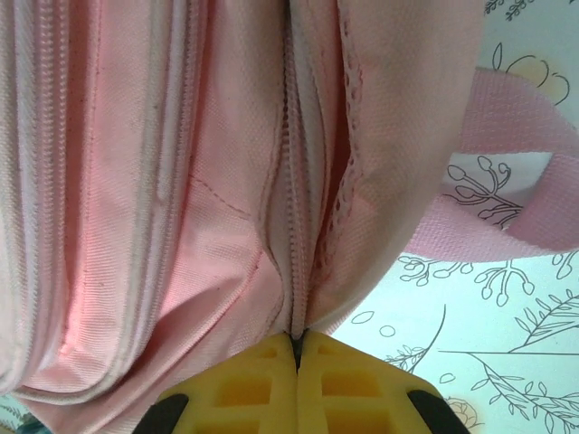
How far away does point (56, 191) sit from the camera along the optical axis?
122 mm

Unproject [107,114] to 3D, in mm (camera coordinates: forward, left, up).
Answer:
(116, 61, 34)

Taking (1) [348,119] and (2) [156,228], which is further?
(2) [156,228]

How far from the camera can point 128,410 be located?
0.168 meters

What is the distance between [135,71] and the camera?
0.109m

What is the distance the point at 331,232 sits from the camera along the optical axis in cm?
9.4

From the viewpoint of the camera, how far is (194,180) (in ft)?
0.405

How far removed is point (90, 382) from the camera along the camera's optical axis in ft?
0.539

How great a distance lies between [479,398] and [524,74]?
0.122m

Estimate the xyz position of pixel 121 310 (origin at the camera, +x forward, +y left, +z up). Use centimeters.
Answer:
(14.0, 6.8, -3.7)

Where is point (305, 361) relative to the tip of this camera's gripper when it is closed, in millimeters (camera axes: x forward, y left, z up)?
(-19, -2, 5)

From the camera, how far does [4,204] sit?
117 mm

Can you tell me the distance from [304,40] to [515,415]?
15.8cm

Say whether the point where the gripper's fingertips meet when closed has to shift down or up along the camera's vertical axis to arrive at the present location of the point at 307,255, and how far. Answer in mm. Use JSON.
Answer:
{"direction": "up", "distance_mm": 25}

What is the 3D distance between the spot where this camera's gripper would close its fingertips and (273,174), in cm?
4.8

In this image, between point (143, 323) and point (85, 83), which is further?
point (143, 323)

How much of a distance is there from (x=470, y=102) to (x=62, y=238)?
14.5 centimetres

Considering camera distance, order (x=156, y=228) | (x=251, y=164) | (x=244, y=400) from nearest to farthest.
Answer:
(x=244, y=400) < (x=251, y=164) < (x=156, y=228)

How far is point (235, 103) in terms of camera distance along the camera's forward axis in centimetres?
10.3

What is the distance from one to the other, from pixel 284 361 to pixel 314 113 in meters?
0.061

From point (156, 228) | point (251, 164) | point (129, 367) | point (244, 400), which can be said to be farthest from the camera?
point (129, 367)

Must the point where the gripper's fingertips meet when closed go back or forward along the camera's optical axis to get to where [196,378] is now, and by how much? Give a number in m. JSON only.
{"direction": "back", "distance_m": 0.025}

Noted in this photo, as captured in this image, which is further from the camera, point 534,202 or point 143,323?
point 143,323

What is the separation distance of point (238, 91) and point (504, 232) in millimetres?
92

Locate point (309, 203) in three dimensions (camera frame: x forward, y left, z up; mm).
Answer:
(96, -5, 3)

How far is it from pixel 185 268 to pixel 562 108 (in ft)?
0.437

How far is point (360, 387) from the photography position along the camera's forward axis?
0.072m
